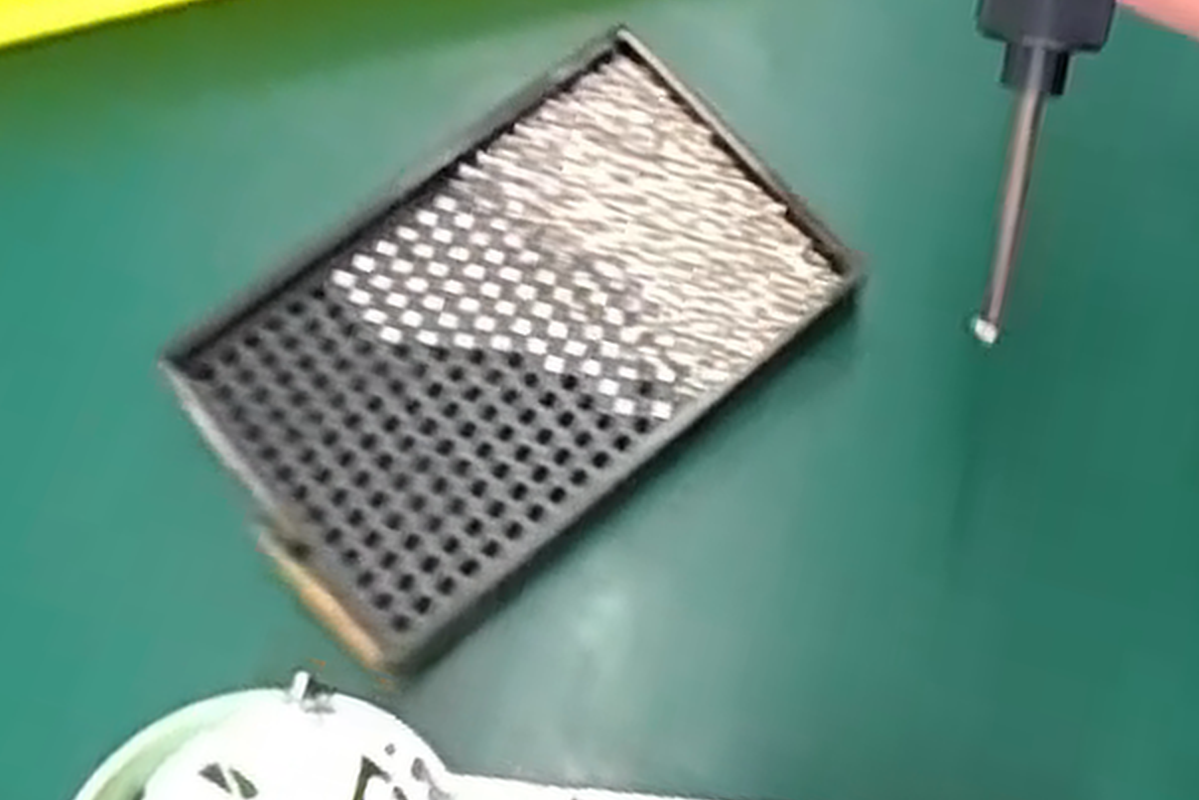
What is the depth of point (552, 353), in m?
0.332
